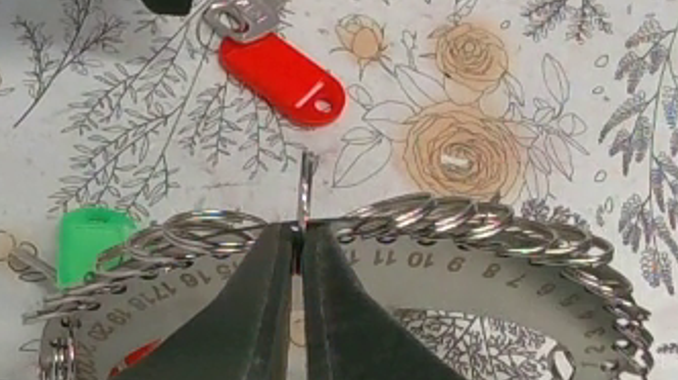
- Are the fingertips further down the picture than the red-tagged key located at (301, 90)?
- Yep.
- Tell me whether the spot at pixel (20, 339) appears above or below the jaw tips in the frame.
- Below.
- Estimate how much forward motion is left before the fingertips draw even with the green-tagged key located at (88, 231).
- Around 4.3 centimeters.
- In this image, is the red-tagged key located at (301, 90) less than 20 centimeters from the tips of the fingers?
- Yep.
